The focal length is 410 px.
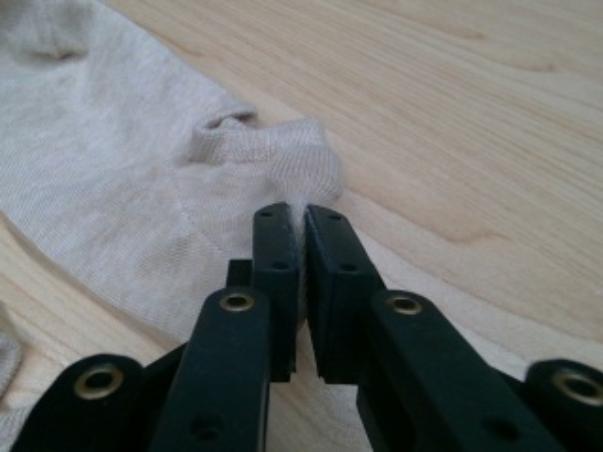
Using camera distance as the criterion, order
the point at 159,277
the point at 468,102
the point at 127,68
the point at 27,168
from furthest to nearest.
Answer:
the point at 468,102 → the point at 127,68 → the point at 27,168 → the point at 159,277

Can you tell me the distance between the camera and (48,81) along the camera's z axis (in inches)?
5.69

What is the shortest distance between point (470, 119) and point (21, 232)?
0.524 ft

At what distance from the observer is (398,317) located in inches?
2.64

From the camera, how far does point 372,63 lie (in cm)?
17.6

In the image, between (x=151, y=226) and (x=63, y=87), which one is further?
(x=63, y=87)

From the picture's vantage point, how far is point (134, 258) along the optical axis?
9.8 cm

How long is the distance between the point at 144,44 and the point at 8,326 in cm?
10.6

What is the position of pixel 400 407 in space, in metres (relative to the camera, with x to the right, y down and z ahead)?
(0.014, 0.026, 0.061)

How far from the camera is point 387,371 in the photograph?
0.06m

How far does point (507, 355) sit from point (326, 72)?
0.12m

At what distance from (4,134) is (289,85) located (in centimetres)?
10.4

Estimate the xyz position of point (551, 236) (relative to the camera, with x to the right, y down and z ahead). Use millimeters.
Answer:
(79, 3, 138)

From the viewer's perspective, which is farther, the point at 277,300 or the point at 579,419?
the point at 277,300

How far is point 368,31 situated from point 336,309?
0.16 m

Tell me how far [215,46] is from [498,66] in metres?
0.12

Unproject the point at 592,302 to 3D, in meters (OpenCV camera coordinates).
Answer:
(0.084, 0.022, 0.127)

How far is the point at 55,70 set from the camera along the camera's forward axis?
0.15 metres

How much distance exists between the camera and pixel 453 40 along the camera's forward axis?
0.623 ft

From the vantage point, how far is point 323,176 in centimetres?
11.1

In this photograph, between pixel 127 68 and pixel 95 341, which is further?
pixel 127 68

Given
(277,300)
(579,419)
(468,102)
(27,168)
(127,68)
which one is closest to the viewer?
(579,419)

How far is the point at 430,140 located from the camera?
0.15 metres
